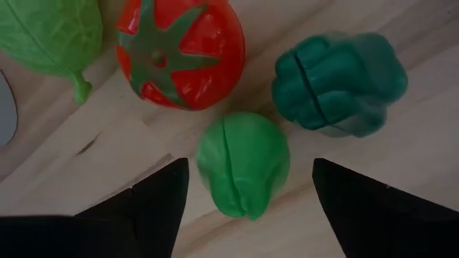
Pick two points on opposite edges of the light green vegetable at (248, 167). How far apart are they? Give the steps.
Physical size ≈ 4.3 cm
Edge pixels: (201, 135), (279, 189)
Size in the image = √((279 − 201)² + (189 − 135)²) = 95 px
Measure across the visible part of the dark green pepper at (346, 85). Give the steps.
Physical size ≈ 4.9 cm
Edge pixels: (272, 85), (407, 85)
Size in the image = 407 − 272 = 135 px
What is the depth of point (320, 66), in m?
0.074
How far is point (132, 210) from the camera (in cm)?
6.1
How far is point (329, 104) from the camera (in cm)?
7.5
